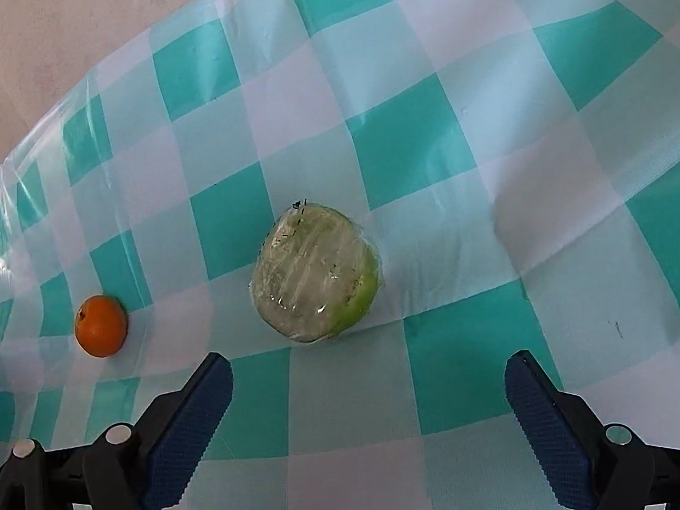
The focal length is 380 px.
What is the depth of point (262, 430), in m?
0.152
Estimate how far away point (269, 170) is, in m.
0.210
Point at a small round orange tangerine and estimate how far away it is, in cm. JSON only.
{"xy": [100, 319], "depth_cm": 21.1}
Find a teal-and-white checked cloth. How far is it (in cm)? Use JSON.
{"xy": [581, 118], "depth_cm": 13.6}
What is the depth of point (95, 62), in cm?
52.0
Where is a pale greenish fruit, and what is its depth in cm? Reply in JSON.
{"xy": [317, 272], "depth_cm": 15.5}
